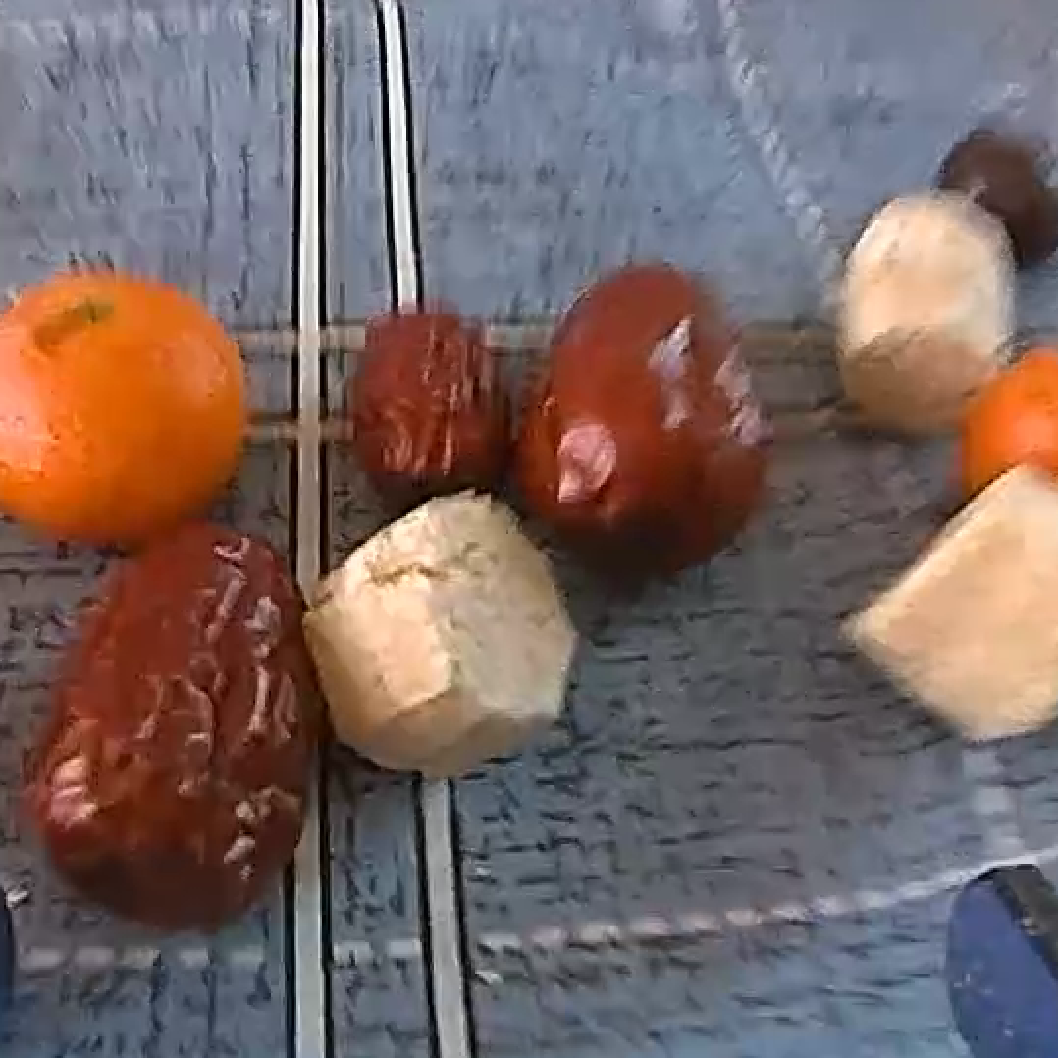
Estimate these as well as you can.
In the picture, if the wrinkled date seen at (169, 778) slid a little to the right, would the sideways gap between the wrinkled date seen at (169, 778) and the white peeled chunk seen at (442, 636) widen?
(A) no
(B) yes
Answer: (A)
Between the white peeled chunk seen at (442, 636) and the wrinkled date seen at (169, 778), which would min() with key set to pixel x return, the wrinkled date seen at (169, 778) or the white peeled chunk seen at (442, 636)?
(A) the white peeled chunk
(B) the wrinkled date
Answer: (B)
